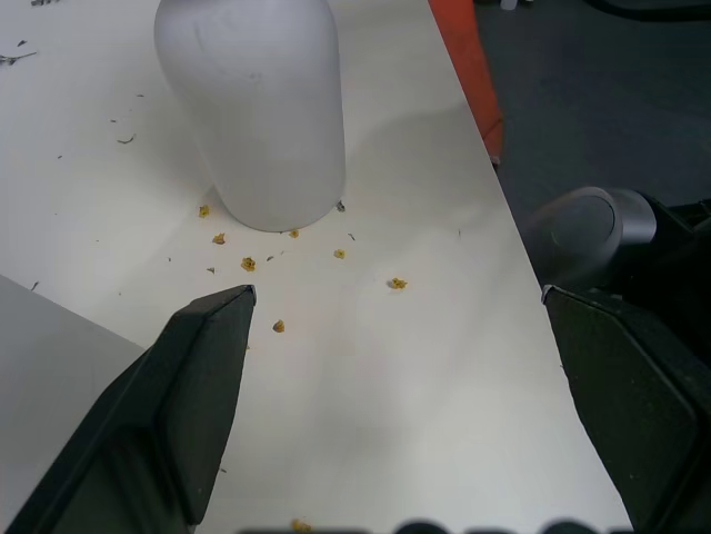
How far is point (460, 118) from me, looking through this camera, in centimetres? 28.5 cm.
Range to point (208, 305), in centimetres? 8.5 cm.
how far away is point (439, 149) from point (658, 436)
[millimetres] 228 mm.
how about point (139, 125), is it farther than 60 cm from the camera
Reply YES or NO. NO.
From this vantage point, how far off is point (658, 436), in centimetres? 6.5 cm.
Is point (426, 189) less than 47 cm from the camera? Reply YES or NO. YES.
